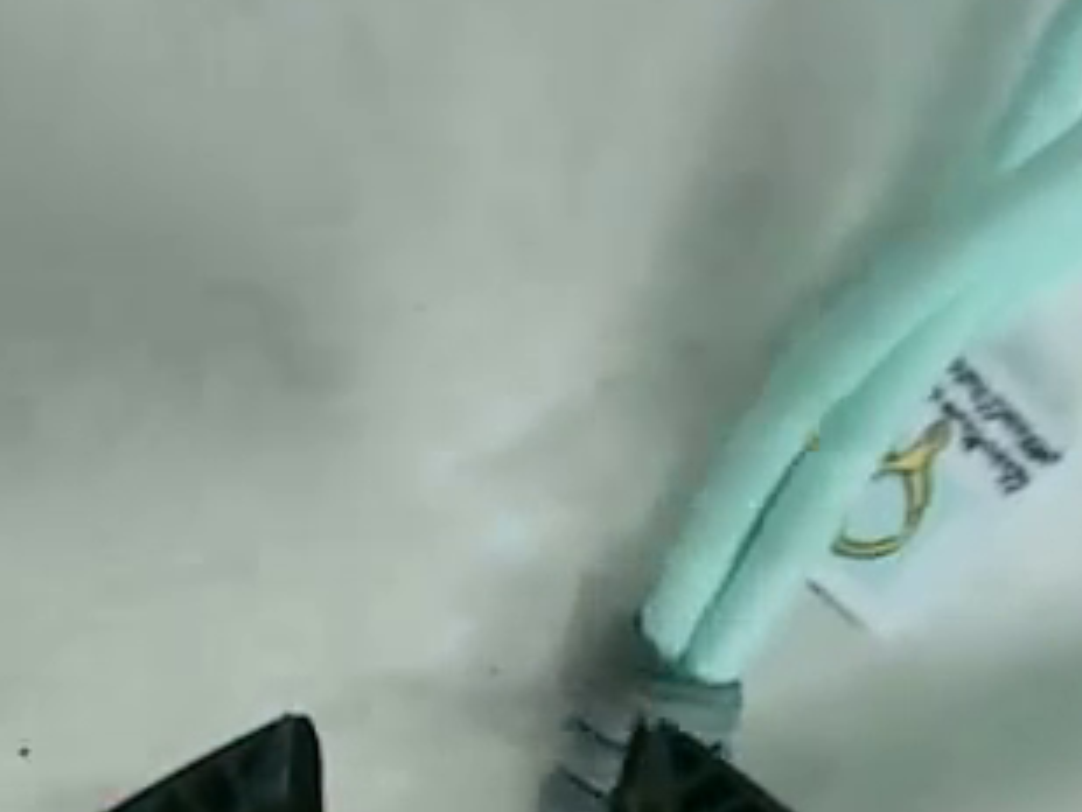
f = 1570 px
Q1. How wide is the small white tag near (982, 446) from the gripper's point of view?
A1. 1.4 cm.

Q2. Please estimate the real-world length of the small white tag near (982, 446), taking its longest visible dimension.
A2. 3.0 cm.

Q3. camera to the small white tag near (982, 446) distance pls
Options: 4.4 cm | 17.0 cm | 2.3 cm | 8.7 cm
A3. 17.0 cm

